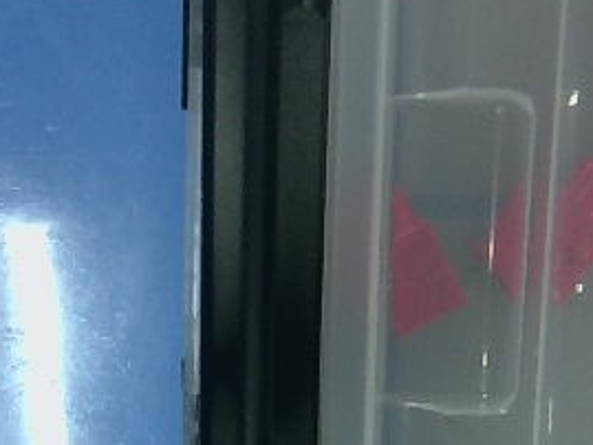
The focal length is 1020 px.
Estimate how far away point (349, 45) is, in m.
0.262
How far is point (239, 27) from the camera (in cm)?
25.7
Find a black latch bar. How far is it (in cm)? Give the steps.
Location: (261, 228)
Edges: (202, 223), (323, 224)
Apparent span = √((323 − 202)² + (224 − 223)²) = 121 px
True span ≈ 3.2 cm
Distance from the camera = focal length × true span ÷ apparent span = 1020 × 3.2 ÷ 121 = 27.0 cm
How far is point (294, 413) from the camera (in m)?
0.282
